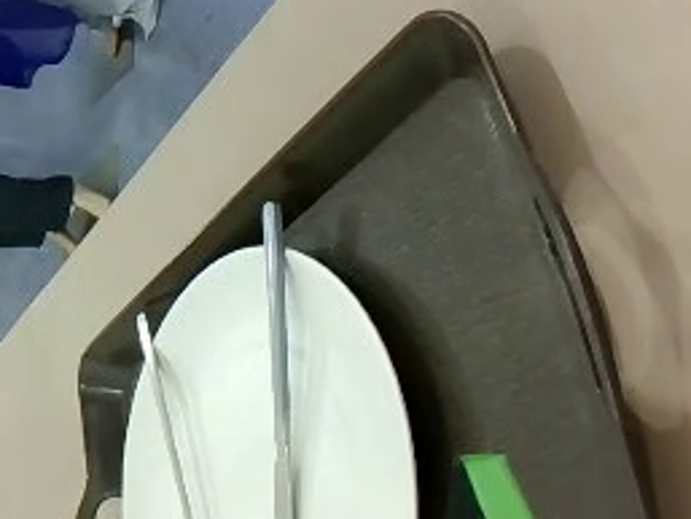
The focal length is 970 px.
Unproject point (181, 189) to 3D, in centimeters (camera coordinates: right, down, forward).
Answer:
(-10.6, -4.5, 62.0)

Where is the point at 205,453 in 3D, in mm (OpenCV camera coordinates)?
(-76, 108, 529)

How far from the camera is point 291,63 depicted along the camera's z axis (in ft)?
1.777

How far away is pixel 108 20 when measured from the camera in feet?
8.404

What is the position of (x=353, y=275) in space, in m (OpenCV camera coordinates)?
(0.004, 0.008, 0.465)

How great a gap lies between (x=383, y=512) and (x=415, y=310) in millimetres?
89

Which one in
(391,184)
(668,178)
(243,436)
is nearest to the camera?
(668,178)

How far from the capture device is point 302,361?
0.470m

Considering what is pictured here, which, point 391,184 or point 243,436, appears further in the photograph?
point 243,436

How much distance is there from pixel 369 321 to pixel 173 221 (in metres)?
0.236

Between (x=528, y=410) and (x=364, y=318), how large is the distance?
0.298 ft

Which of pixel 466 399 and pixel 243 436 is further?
pixel 243 436

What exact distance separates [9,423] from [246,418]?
39.3cm

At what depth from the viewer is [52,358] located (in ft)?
2.442

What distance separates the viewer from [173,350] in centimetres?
55.9

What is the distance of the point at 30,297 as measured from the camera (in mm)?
3161

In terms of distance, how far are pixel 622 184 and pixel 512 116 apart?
0.168ft

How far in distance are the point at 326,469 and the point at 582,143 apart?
0.190m

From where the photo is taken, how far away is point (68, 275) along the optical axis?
2.426 ft

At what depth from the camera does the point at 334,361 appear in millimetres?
448

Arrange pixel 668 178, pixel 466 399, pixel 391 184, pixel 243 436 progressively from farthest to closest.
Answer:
pixel 243 436, pixel 391 184, pixel 466 399, pixel 668 178

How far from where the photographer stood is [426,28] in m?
0.410
